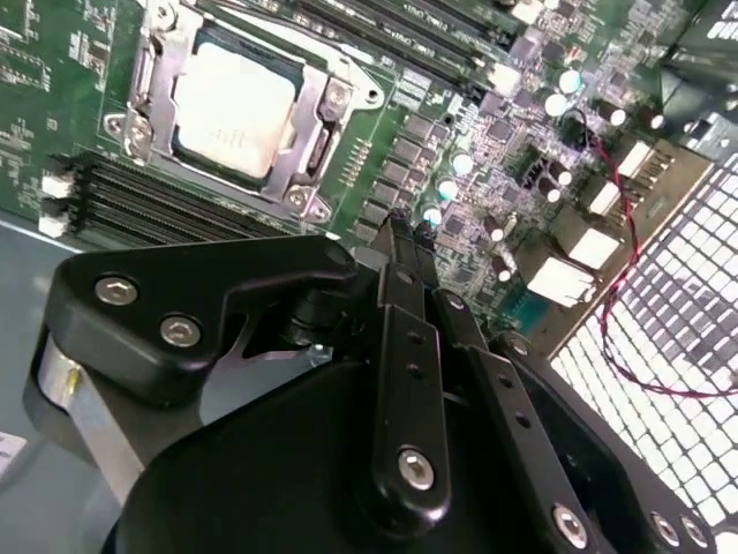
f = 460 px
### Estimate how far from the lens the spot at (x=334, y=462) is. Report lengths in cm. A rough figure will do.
approx. 7 cm

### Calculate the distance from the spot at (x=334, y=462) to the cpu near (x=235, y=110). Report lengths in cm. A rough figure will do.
approx. 15 cm

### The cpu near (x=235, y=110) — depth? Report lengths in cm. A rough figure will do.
approx. 18 cm

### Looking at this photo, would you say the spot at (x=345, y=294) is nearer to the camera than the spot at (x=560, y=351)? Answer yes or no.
yes

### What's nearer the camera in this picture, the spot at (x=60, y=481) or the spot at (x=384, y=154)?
the spot at (x=60, y=481)

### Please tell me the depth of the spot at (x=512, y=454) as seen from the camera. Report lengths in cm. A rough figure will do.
approx. 7 cm

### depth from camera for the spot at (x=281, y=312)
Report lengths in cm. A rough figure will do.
approx. 11 cm

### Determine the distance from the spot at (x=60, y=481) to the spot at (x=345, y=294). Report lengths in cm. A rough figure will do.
approx. 11 cm

